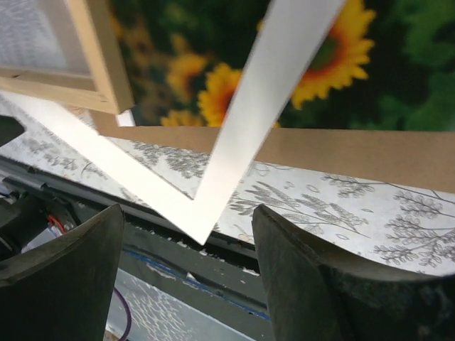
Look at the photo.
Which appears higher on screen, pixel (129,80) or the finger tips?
In the photo, pixel (129,80) appears higher than the finger tips.
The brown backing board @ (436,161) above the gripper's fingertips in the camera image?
Yes.
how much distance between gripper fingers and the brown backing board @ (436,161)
Close to 0.110 m.
